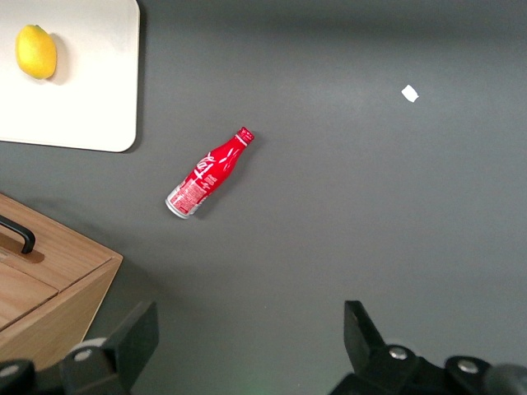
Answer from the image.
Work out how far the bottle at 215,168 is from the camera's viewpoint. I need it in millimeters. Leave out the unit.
522
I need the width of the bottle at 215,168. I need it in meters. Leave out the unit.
0.052
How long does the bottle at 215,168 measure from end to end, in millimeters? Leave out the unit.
184
